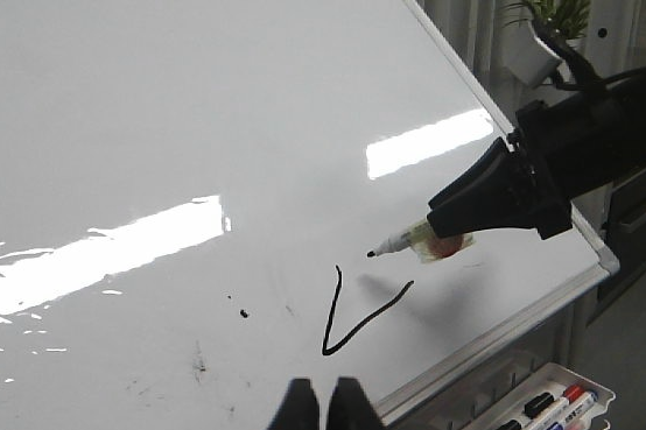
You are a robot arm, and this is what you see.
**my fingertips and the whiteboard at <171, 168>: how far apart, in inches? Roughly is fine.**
15 inches

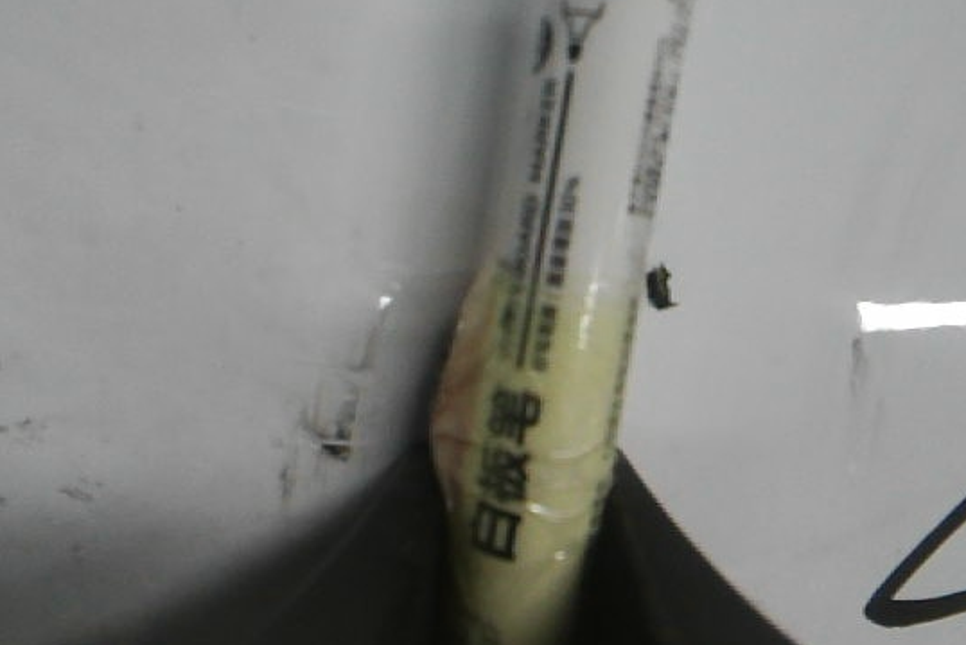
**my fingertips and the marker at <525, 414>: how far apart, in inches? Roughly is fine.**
1 inch

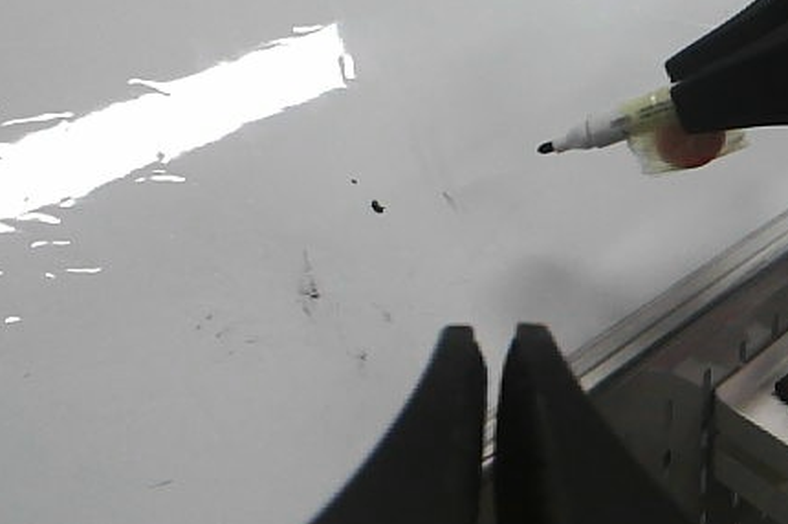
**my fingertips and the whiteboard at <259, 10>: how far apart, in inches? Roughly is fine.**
14 inches

